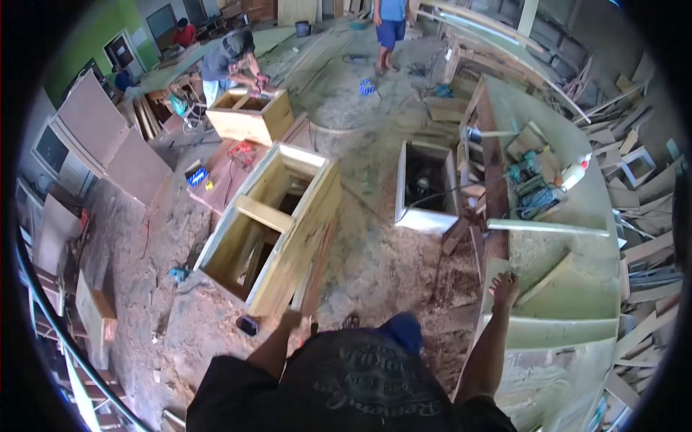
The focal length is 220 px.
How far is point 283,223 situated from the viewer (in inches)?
32.37

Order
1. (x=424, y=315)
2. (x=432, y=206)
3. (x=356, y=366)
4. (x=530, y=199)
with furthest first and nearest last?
(x=432, y=206) → (x=424, y=315) → (x=530, y=199) → (x=356, y=366)

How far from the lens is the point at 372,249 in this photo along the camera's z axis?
57.54 inches

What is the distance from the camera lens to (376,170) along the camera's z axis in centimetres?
173.6

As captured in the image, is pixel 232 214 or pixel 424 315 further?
pixel 424 315

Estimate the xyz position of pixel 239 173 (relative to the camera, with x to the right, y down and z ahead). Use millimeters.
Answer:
(-928, -371, 1596)

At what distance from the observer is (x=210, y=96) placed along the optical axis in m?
1.438

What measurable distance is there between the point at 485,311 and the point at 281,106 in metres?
1.785

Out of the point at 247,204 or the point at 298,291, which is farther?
the point at 298,291

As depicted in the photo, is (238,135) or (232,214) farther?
(238,135)

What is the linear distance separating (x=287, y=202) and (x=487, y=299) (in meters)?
1.277

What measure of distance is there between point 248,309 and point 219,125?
1.694 m

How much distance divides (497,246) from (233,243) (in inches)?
46.31

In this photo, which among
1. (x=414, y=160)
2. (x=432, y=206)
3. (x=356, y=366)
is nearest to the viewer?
(x=356, y=366)

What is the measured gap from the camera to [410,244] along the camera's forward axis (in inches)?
57.99

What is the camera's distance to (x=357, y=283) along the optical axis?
1381 millimetres

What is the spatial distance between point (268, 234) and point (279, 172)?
0.332 metres

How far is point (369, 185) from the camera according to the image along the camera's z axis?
1670 mm

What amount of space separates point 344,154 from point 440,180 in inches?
33.66

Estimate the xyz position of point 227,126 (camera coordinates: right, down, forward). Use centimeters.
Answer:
(-110.8, -80.6, 158.6)

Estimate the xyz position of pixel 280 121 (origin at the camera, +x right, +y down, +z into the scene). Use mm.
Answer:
(-570, -760, 1536)

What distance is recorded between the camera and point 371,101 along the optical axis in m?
2.053

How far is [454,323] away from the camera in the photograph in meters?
1.232
